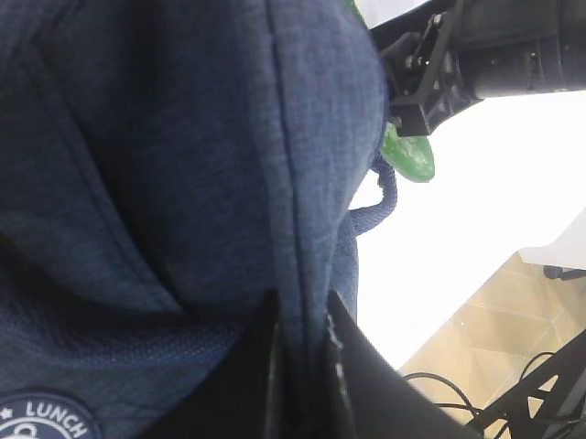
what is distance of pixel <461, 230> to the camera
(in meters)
0.405 m

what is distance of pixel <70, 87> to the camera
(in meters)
0.132 m

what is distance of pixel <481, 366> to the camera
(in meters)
1.512 m

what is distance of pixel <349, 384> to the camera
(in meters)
0.074 m

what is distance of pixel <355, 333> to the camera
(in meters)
0.093 m

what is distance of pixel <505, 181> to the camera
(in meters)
0.430 m

